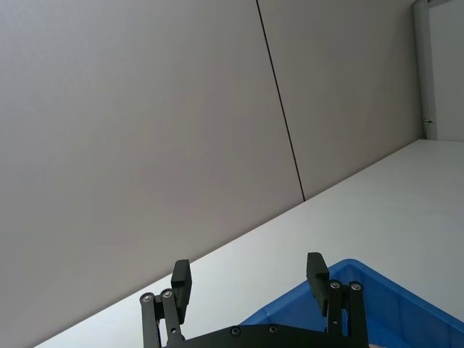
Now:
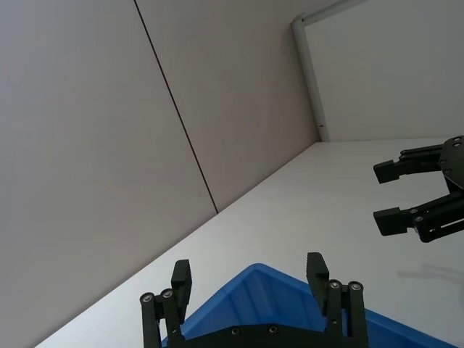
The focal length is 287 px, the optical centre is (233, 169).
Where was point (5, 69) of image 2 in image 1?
[144, 57]
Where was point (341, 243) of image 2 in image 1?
[442, 255]
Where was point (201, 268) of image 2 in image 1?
[287, 251]
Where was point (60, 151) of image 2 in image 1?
[177, 129]
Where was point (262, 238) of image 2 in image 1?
[350, 234]
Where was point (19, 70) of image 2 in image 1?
[153, 57]
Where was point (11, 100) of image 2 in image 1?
[146, 83]
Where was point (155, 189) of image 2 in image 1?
[250, 171]
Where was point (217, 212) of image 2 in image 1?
[304, 199]
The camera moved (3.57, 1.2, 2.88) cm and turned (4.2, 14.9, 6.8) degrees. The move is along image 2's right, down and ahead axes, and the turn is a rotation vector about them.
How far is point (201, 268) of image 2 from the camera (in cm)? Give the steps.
Same point in image 1: (287, 251)
Lens distortion: small
Without the rotation = (287, 251) rotated by (-4.2, -14.9, -6.8) degrees = (223, 270)
Disparity in x = 223 − 201 = 22 px
Pixels from centre = 223 − 233 = -10 px
Depth = (focal length × move right − pixels from centre × move ahead) / disparity = (287 × 3.57 − (-10) × 2.88) / 22 = (1024.59 − (-28.8)) / 22 = 1053.39 / 22 = 47.9 cm
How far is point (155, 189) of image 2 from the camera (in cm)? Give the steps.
Same point in image 1: (250, 171)
Lens distortion: small
Without the rotation = (250, 171) rotated by (-4.2, -14.9, -6.8) degrees = (176, 195)
Disparity in x = 176 − 155 = 21 px
Pixels from centre = 176 − 233 = -57 px
Depth = (focal length × move right − pixels from centre × move ahead) / disparity = (287 × 3.57 − (-57) × 2.88) / 21 = (1024.59 − (-164.16)) / 21 = 1188.75 / 21 = 56.6 cm
